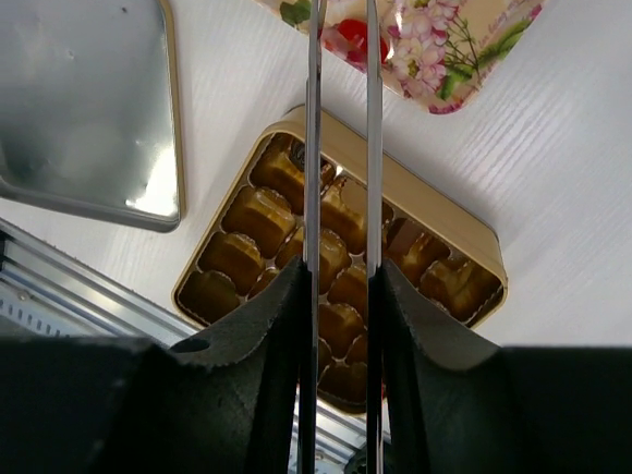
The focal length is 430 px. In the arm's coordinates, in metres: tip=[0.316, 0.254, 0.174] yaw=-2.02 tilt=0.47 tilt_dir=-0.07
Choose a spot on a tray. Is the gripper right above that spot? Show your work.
Tray: pixel (456, 10)
Going straight down, the gripper lands at: (390, 141)
Gap right in the picture: about 0.035 m
Gap up in the picture: about 0.081 m
Picture right, in the arm's axes = (cos(yaw), sin(yaw)) = (cos(-2.02), sin(-2.02)) = (-0.434, -0.901)
Picture up, in the arm's axes = (-sin(yaw), cos(yaw)) = (0.901, -0.434)
Move = gap right * picture right + gap up * picture up = 0.035 * (-0.434, -0.901) + 0.081 * (0.901, -0.434) = (0.058, -0.067) m
Goal = tip + move = (0.316, 0.254) + (0.058, -0.067) = (0.374, 0.187) m
Length of the move = sqrt(0.058^2 + (-0.067)^2) = 0.089 m
Lined up (within 0.02 m)? 0.089 >= 0.02, so no
